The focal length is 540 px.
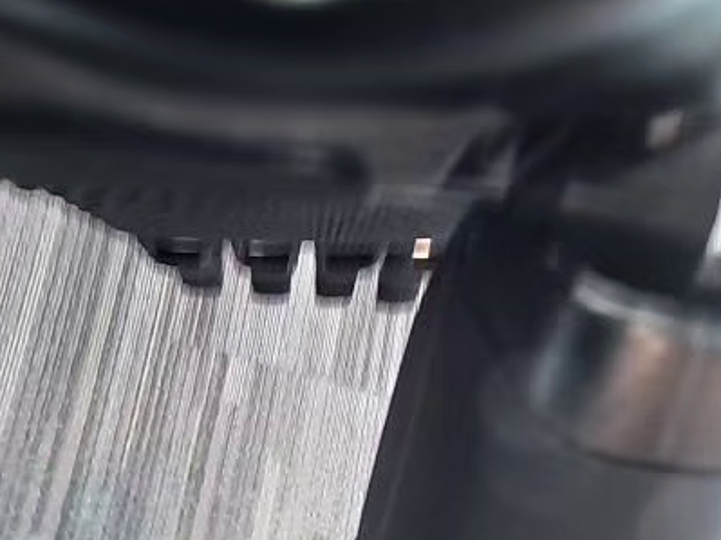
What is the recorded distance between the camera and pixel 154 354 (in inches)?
20.33

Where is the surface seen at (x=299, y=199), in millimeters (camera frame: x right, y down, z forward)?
(-6, -7, 57)

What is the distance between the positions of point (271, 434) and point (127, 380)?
0.154 meters

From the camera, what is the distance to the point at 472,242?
0.166ft

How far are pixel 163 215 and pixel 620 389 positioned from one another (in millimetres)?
51

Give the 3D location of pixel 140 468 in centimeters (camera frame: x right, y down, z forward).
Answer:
(-21.4, 19.1, 48.8)

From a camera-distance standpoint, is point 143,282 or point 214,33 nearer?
point 214,33

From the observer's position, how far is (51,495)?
1.503 ft

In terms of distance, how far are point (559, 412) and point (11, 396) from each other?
0.552 m

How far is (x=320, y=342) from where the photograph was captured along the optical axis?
57.3cm

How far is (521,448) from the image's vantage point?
45 millimetres

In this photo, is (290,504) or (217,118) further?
(290,504)

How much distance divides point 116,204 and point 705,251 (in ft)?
0.190

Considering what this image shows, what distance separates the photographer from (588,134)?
0.162 feet

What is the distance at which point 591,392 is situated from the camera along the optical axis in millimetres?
43

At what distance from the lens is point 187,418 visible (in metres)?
0.513

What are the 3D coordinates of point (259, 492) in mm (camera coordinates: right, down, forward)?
(-104, 227, 522)

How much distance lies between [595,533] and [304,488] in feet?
1.764

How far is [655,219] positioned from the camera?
0.047m

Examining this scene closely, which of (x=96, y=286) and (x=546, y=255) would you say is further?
(x=96, y=286)
